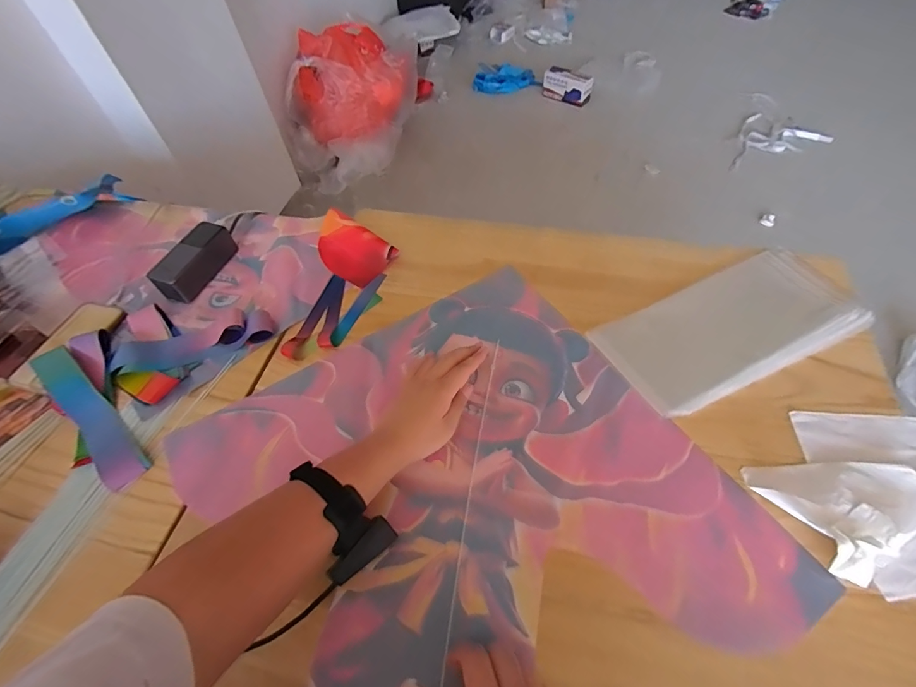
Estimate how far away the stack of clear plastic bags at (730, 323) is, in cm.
57.0
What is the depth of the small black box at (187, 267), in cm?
69.4
